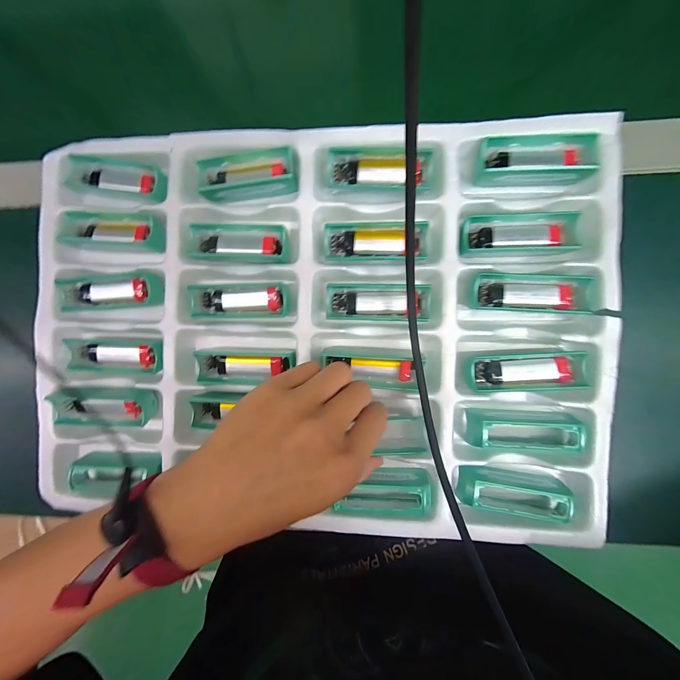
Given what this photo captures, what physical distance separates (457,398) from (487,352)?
4.6 centimetres

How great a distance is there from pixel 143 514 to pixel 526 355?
26.4 centimetres

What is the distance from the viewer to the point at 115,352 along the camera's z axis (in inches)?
9.69

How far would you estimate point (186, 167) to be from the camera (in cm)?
23.6

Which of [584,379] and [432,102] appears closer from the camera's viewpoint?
[584,379]

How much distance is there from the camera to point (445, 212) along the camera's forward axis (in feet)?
0.72

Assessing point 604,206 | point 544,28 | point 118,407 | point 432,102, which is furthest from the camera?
point 432,102

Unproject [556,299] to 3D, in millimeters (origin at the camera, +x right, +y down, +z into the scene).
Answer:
(160, -30, 214)

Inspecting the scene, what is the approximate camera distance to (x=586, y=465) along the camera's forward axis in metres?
0.22

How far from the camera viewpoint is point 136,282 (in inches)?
9.52

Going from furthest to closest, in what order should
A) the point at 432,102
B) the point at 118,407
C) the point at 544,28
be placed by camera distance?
the point at 432,102
the point at 544,28
the point at 118,407

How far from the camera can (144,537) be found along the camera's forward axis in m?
0.14

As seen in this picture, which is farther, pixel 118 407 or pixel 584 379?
pixel 118 407

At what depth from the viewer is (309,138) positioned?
22.2cm

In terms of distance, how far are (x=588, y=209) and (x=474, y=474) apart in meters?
0.22

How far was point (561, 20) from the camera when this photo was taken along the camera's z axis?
0.63 meters

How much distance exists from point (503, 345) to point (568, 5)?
885mm

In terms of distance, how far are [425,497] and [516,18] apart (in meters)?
1.03

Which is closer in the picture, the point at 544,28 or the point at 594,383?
the point at 594,383

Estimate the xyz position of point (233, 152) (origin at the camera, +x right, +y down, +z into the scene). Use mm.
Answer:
(-85, -150, 232)

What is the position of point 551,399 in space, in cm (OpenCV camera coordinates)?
(15.8, 4.5, 21.6)

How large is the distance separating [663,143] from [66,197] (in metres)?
0.64

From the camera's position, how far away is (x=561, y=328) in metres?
0.22
